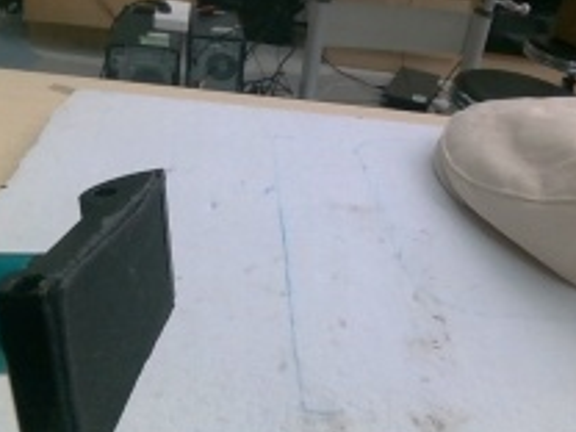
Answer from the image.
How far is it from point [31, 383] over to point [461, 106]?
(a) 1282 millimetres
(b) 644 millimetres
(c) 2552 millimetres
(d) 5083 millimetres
(a)

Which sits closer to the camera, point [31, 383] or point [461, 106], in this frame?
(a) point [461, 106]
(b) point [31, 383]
(b)

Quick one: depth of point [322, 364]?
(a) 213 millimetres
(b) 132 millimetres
(a)

